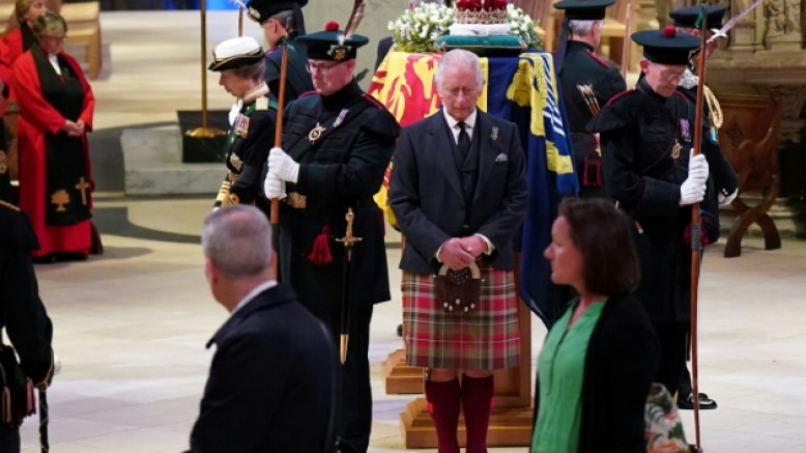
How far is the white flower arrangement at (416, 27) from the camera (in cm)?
1868.7
